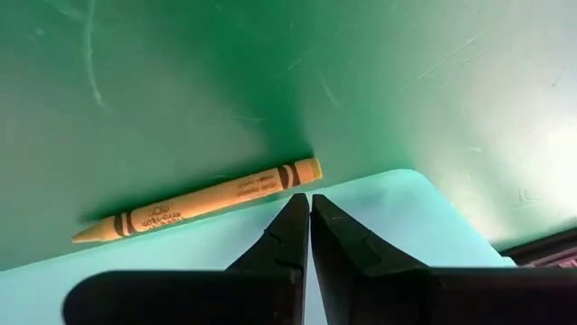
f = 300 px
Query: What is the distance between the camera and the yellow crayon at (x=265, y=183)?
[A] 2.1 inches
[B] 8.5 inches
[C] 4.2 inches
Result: C
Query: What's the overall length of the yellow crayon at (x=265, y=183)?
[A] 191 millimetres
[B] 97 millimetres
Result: B
